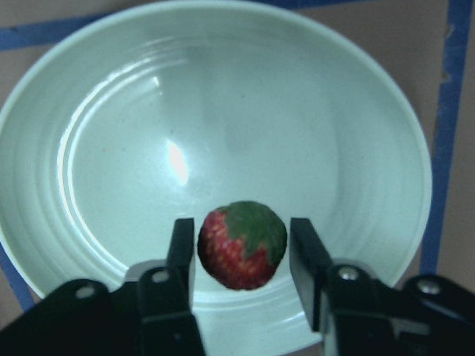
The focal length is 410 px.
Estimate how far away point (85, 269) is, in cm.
22.1
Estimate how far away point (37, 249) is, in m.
0.207
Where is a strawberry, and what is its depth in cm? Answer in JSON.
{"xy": [243, 237], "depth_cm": 14.5}
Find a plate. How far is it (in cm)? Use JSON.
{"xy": [185, 107], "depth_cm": 18.6}
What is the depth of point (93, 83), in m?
0.175
